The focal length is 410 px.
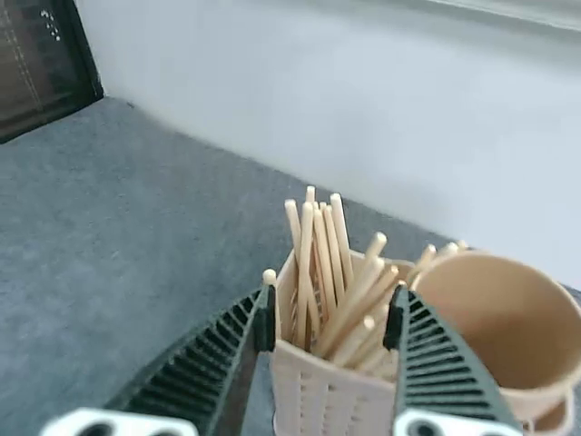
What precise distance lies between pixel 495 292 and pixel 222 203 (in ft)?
1.152

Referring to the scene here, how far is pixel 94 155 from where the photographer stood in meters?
0.562

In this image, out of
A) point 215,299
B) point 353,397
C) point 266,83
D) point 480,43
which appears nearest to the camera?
point 353,397

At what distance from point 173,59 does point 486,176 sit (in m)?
0.404

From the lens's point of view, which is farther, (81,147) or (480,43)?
(81,147)

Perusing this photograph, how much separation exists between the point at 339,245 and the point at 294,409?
0.110 meters

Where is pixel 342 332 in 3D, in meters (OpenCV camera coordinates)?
(0.022, 0.059, 0.212)

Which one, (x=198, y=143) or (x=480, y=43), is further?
(x=198, y=143)

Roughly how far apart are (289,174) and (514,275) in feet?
1.211

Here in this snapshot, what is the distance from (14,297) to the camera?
0.396m

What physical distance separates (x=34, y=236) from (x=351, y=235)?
1.157 ft

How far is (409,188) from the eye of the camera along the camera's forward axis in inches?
17.84

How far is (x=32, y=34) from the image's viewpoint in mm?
549

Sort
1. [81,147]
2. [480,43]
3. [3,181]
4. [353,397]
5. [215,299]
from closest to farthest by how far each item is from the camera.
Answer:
[353,397] → [480,43] → [215,299] → [3,181] → [81,147]

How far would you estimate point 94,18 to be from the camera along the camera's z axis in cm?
56.4

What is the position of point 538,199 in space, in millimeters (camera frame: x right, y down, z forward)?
(221, -18, 381)

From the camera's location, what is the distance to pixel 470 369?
9.0cm

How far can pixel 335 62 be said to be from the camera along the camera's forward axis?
1.334 ft

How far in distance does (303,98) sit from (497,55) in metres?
0.201

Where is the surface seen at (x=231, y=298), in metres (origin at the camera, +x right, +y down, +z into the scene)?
(-0.068, 0.079, 0.402)

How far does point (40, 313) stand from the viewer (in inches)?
15.14

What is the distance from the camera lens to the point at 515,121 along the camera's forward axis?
349mm

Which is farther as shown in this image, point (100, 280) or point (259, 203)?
point (259, 203)
